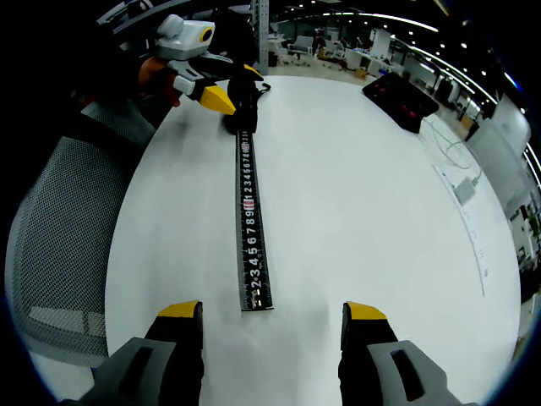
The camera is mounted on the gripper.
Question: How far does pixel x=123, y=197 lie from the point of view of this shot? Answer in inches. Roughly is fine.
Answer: 8 in

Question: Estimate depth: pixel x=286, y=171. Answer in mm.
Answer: 221 mm

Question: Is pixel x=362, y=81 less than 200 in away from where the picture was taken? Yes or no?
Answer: yes

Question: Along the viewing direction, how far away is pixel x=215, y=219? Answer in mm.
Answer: 188 mm

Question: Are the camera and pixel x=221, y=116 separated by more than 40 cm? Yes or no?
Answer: no

